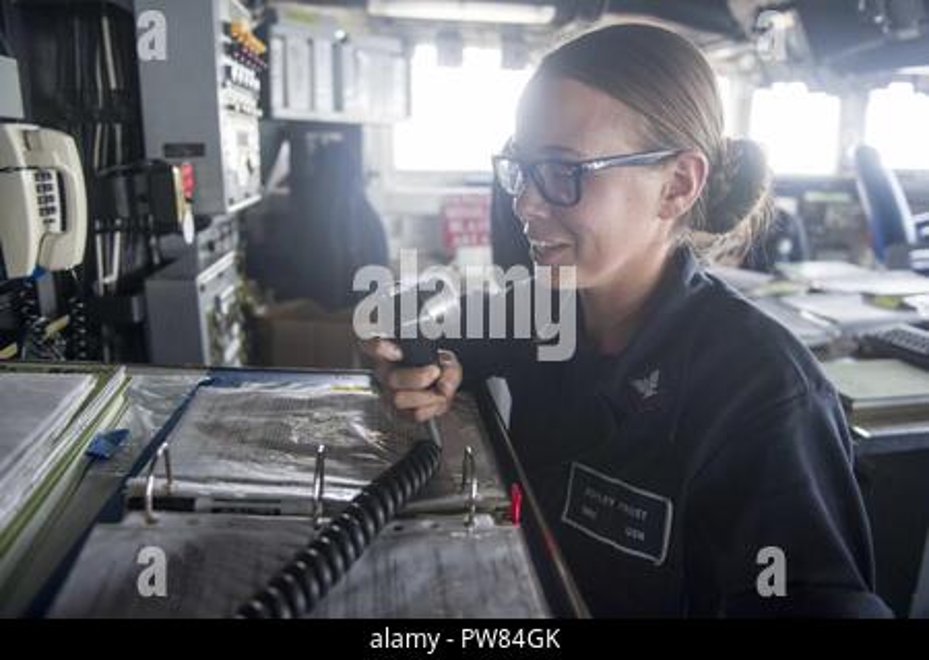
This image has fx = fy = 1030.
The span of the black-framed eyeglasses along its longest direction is 161 mm.
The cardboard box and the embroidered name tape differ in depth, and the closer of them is the embroidered name tape.
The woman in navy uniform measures 338 mm across.
